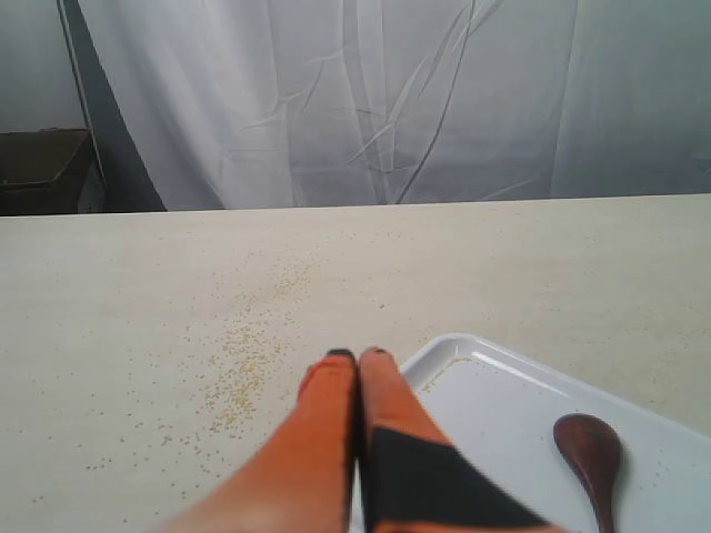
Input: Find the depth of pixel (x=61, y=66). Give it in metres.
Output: 0.912 m
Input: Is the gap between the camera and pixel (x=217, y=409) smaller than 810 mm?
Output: yes
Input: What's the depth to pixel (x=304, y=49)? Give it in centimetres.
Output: 74.3 cm
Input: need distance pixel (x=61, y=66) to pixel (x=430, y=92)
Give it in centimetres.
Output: 61.1 cm
